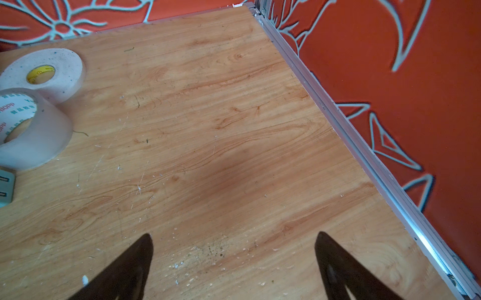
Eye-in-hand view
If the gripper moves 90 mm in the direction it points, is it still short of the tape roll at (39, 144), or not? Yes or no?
Yes
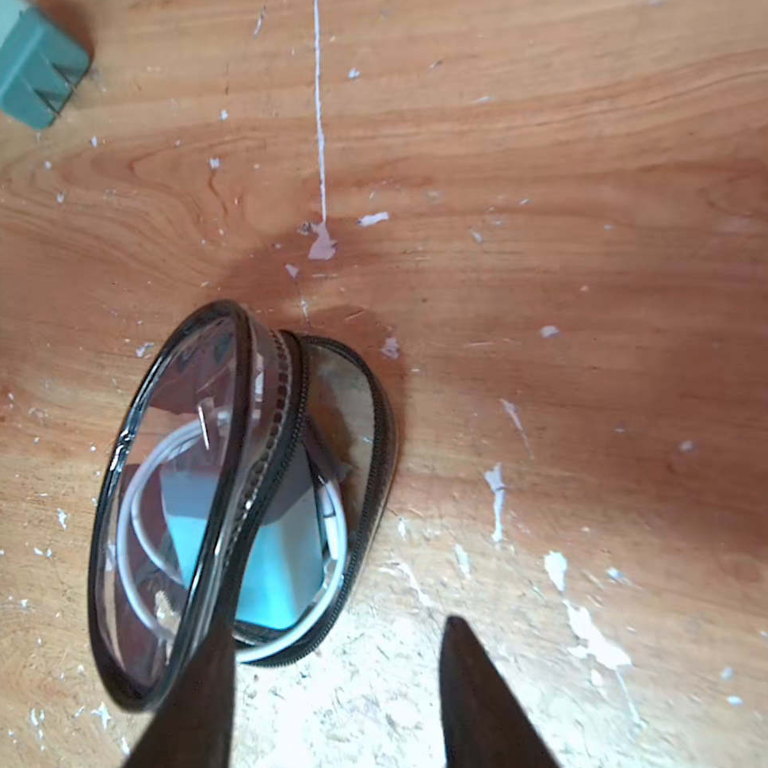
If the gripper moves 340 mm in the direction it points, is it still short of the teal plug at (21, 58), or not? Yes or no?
No
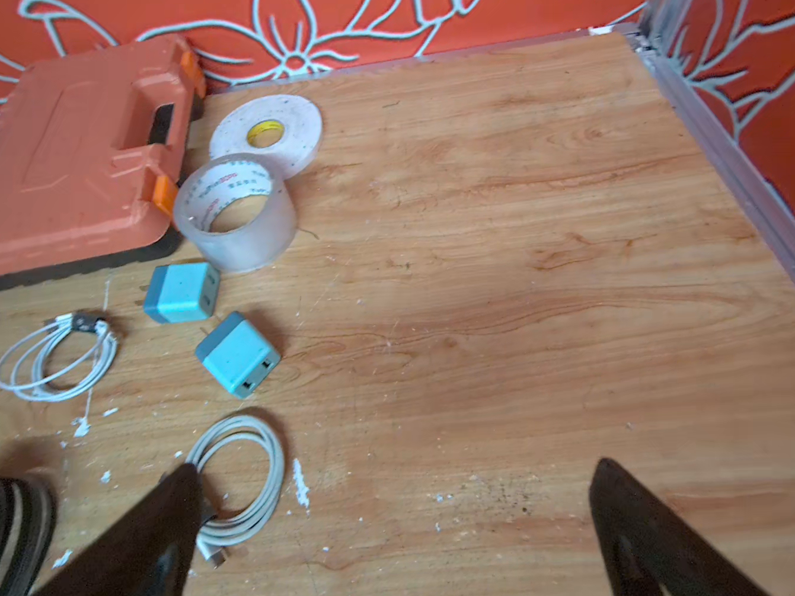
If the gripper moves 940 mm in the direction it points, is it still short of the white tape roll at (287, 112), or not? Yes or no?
No
